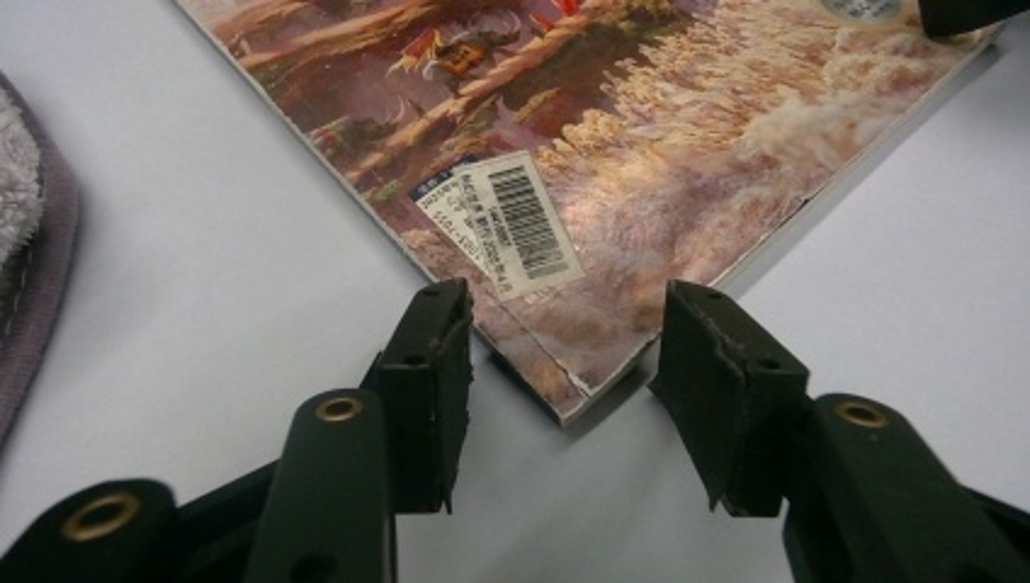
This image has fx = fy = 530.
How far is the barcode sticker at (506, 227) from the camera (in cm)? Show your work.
Physical span ≈ 1.8 cm
Opposite edges: (478, 239), (552, 209)
Span in the image = sqrt((552 - 478)^2 + (239 - 209)^2) = 80 px
Depth = focal length * physical span / span in the image = 530 * 1.8 / 80 = 11.9 cm
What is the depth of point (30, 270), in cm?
11.5
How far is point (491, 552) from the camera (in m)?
0.094
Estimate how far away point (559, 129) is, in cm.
13.1
